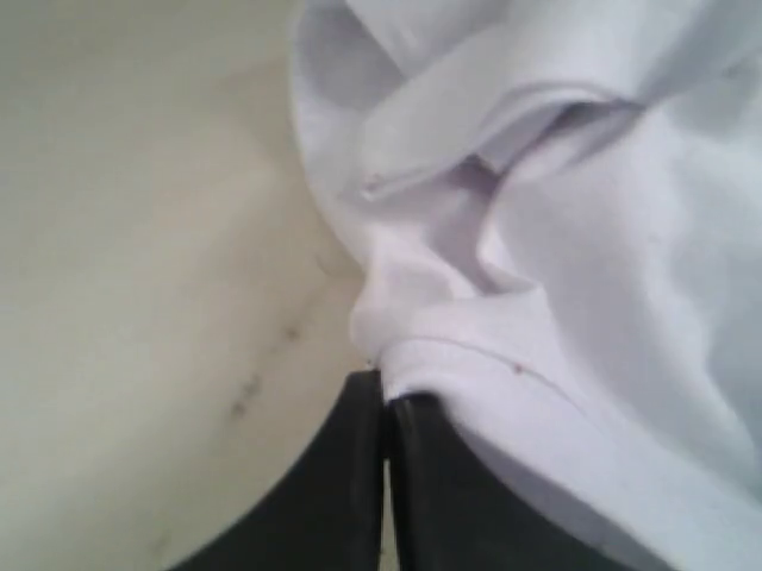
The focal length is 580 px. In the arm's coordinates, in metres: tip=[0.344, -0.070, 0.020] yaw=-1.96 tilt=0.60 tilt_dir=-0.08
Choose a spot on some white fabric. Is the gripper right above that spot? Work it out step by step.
White fabric: at (560, 149)
Where the gripper would land: (417, 406)
Gap right in the image ~ 0.040 m
Gap up in the image ~ 0.067 m
Image right, in the arm's axes = (cos(yaw), sin(yaw)) = (cos(-1.96), sin(-1.96)) = (-0.379, -0.925)
Image up, in the arm's axes = (-sin(yaw), cos(yaw)) = (0.925, -0.379)
Move = gap right * image right + gap up * image up = 0.040 * (-0.379, -0.925) + 0.067 * (0.925, -0.379) = (0.047, -0.062) m
Goal = tip + move = (0.344, -0.070) + (0.047, -0.062) = (0.391, -0.132) m
Length of the move = sqrt(0.047**2 + (-0.062)**2) = 0.078 m
Lined up (within 0.02 m)? 0.078 >= 0.02, so no
